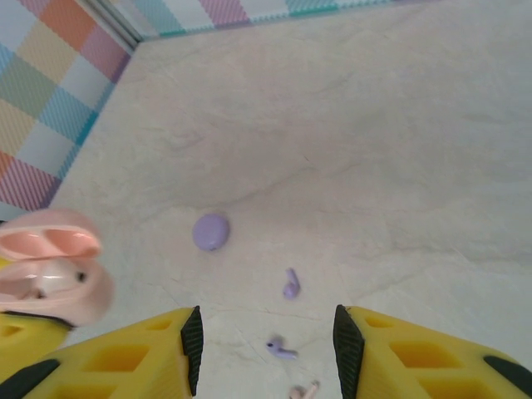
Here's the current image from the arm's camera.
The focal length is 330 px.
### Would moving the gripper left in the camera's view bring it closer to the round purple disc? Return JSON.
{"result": "yes"}

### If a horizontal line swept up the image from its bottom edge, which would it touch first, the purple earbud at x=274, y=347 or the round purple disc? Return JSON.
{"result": "the purple earbud"}

